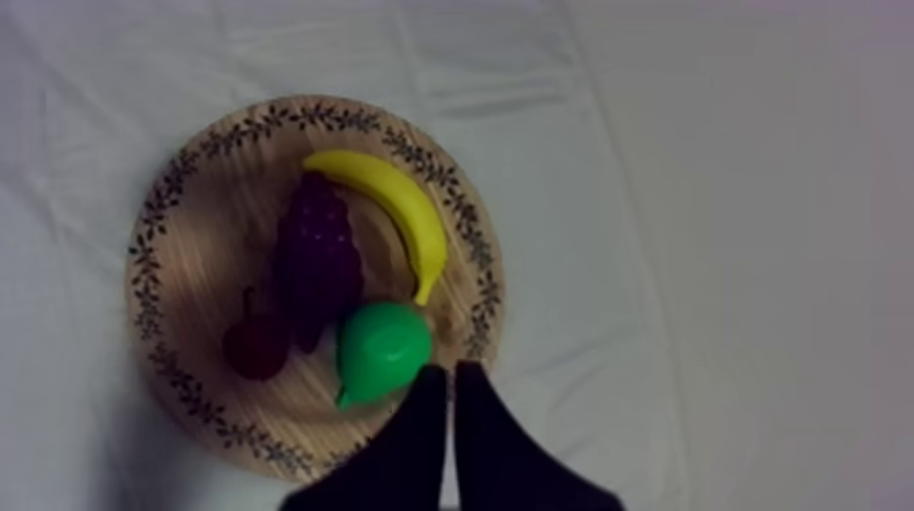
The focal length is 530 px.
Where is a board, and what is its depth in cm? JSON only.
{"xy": [191, 231], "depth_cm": 35.0}
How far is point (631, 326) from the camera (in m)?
0.521
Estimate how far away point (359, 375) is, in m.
0.361
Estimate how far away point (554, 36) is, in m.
0.524
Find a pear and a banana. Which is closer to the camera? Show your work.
Pear: pixel (380, 352), depth ≈ 35.6 cm
Banana: pixel (414, 214), depth ≈ 39.5 cm
Compare the depths: 35.6 < 39.5
Closer: pear
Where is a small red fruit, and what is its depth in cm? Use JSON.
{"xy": [257, 347], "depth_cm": 32.9}
